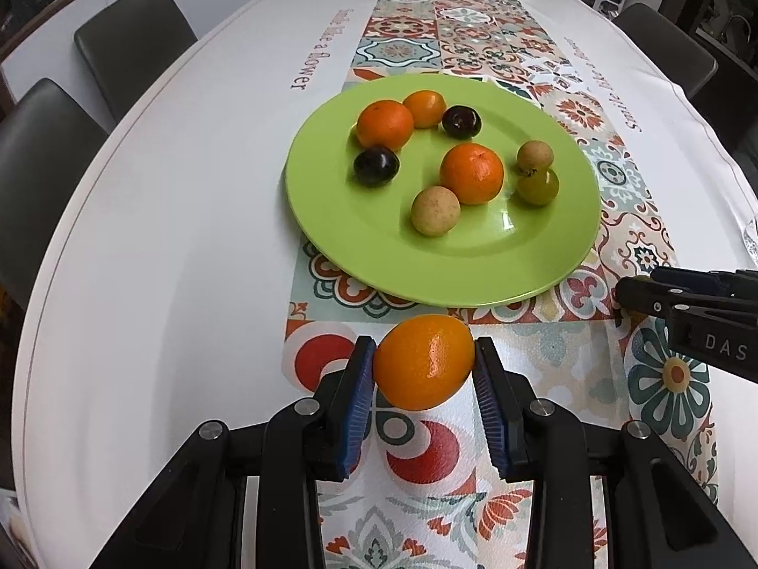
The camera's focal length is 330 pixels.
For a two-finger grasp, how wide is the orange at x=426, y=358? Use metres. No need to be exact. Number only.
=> 0.04
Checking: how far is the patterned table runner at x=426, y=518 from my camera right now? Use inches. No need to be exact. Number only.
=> 5
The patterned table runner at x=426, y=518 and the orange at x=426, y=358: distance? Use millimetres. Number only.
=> 96
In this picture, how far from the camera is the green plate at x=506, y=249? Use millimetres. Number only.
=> 192
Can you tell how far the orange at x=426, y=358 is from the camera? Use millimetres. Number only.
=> 105
